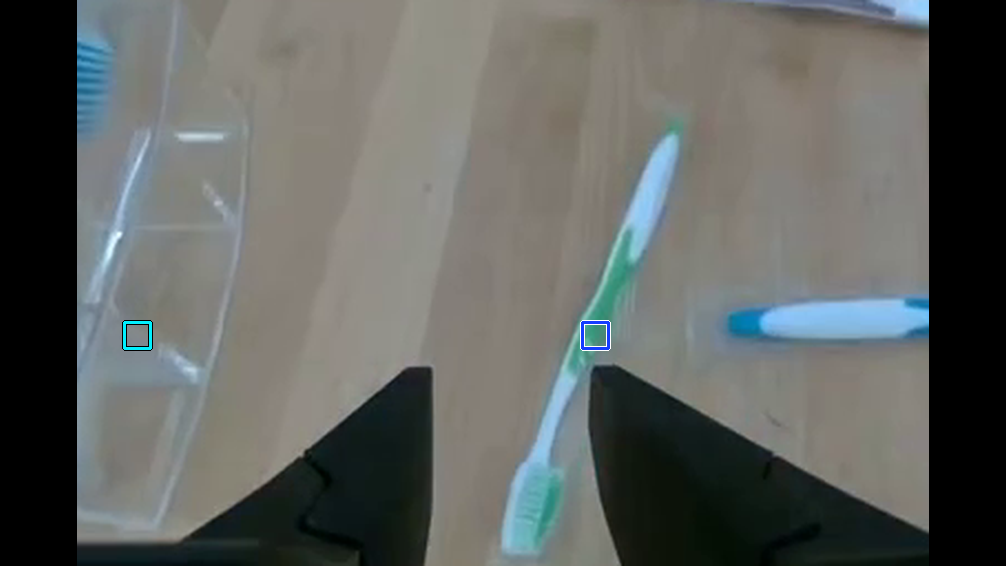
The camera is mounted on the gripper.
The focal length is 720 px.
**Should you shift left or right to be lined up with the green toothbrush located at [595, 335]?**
Hmm, right.

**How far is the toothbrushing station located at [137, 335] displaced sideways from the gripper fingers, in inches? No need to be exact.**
Close to 5 inches to the left.

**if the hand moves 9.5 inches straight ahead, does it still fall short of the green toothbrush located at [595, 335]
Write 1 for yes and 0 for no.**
0

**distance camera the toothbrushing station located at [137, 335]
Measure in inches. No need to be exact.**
About 12 inches.

